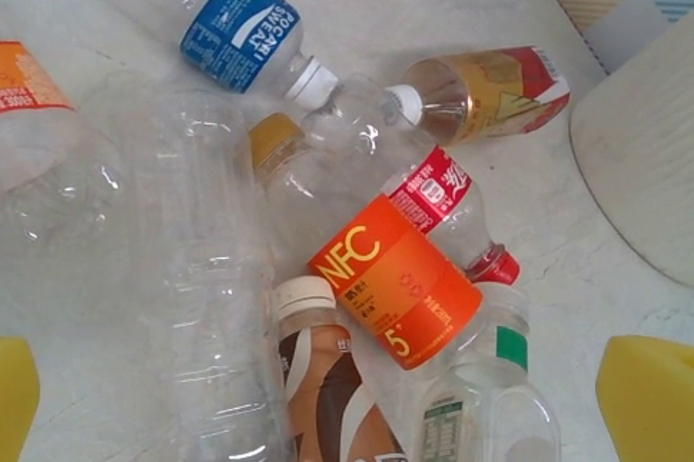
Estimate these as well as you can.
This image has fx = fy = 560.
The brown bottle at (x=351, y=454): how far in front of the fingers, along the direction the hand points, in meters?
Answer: For the fingertips to be even with the brown bottle at (x=351, y=454), the arm must advance 0.079 meters.
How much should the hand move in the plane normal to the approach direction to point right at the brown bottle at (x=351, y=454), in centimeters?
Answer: Aligning the claw with the brown bottle at (x=351, y=454) in the end effector's frame takes 1.5 centimeters right and 13.1 centimeters down.
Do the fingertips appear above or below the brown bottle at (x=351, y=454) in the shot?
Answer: The fingertips appear above the brown bottle at (x=351, y=454) in the shot.
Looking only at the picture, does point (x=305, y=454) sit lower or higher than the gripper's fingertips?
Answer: In the picture, point (x=305, y=454) appears lower than the gripper's fingertips.
